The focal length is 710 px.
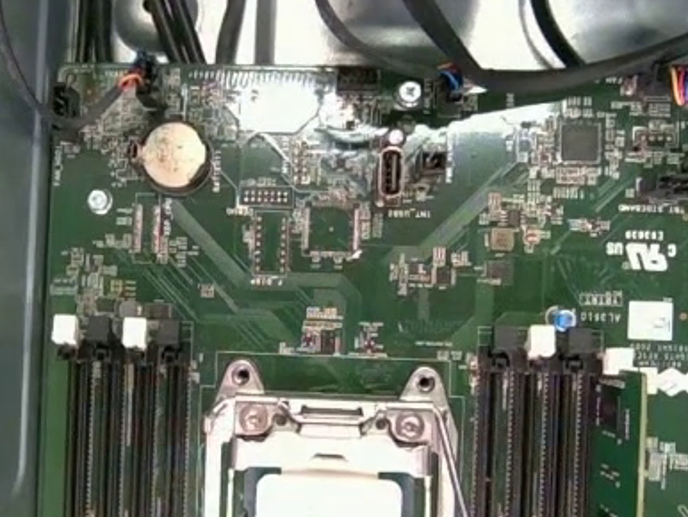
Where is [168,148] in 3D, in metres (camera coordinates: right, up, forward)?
(-0.053, 0.033, 0.212)

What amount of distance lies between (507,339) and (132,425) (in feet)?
0.370

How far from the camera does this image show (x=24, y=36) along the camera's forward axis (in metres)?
0.202

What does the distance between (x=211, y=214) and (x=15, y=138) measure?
0.199 ft

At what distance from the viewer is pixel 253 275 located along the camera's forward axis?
0.216m

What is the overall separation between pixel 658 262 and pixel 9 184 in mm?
192

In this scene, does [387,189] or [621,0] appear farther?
[621,0]

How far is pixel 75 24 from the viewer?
9.28 inches

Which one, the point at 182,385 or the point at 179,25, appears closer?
the point at 182,385

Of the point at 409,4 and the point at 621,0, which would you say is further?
the point at 621,0

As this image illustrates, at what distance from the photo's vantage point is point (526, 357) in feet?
0.673

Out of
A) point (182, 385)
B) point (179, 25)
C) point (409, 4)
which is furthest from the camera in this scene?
point (179, 25)

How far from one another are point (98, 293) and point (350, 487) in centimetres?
9.7

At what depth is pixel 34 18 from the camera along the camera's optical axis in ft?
0.685

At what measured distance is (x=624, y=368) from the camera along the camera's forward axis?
7.76 inches

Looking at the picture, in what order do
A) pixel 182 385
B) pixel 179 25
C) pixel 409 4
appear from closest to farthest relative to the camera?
pixel 409 4, pixel 182 385, pixel 179 25

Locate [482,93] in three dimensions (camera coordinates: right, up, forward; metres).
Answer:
(0.041, 0.050, 0.223)

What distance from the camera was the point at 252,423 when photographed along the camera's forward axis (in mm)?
205

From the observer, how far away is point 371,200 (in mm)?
219

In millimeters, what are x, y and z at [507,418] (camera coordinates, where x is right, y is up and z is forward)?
(48, -47, 211)

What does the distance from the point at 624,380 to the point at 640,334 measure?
0.030 m

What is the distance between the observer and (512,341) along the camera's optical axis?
200 millimetres

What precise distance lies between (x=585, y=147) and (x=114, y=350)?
0.507 feet
